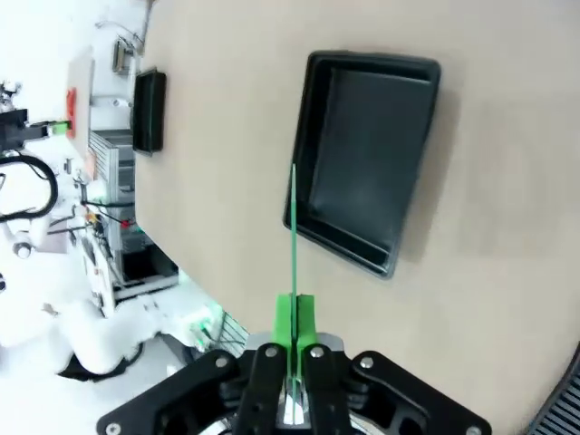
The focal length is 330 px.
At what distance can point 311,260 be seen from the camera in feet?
1.253

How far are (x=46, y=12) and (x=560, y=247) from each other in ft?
11.693

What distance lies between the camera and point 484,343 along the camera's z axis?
0.239m

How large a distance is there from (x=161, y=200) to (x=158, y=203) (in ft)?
0.080

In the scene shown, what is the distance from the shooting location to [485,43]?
0.661 ft

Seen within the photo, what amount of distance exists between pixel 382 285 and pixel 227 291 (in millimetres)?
296

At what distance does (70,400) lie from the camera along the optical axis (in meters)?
2.118

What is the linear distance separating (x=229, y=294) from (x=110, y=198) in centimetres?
143.1

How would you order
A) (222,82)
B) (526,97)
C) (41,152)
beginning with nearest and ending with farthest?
(526,97)
(222,82)
(41,152)

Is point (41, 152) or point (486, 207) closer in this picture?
point (486, 207)

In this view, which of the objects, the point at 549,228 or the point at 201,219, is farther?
the point at 201,219

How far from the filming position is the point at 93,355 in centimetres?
60.1

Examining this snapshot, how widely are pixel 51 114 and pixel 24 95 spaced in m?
0.357

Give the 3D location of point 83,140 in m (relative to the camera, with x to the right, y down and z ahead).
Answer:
(-1.059, -0.448, 1.400)

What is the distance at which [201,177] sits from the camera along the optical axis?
1.762 ft

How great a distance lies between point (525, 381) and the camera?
209 millimetres

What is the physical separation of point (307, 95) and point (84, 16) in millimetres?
3271

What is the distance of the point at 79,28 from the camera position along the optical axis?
2181 millimetres

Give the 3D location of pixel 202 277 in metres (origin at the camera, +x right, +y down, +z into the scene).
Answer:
(-0.162, 0.095, 0.587)

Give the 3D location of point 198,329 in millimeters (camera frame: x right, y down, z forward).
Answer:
(-249, 280, 835)

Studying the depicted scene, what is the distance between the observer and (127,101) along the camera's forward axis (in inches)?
57.43

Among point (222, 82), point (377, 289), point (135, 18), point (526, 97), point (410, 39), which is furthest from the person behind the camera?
point (135, 18)

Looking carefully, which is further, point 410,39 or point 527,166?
point 410,39
